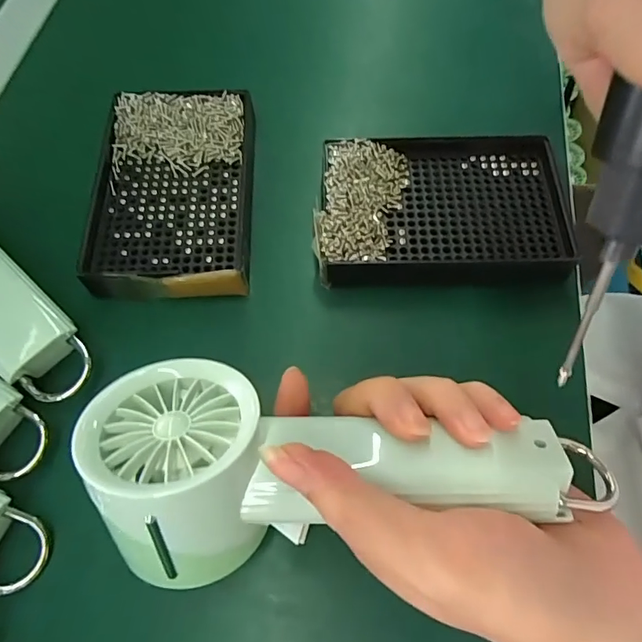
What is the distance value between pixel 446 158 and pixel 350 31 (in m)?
0.395

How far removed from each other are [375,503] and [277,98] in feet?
2.070

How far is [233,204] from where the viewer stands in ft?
0.928

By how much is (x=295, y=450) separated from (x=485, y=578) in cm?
7.0

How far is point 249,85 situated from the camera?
634 mm

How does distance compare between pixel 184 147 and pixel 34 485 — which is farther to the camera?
pixel 184 147

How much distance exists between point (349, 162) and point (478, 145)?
0.272 feet

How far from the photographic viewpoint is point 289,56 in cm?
61.1

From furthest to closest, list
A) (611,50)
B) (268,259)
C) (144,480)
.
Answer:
(268,259)
(144,480)
(611,50)

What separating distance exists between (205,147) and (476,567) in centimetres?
26.7

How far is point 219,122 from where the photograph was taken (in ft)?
0.984

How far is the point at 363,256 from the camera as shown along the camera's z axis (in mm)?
258

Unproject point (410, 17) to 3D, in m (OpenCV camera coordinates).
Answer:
(0.111, -0.375, 0.584)

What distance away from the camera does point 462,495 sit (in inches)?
6.58

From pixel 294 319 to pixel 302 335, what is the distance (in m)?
0.032

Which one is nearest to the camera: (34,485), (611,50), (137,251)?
(611,50)

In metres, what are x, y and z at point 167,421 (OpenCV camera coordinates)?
(-0.056, 0.037, 0.172)

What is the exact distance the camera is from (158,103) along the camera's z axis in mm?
303

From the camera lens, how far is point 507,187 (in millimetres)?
285

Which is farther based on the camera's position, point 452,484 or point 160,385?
point 160,385

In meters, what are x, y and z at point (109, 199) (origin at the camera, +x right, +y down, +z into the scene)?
(-0.127, -0.073, 0.284)

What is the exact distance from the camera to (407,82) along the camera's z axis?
0.667 metres

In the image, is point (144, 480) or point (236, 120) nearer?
point (144, 480)
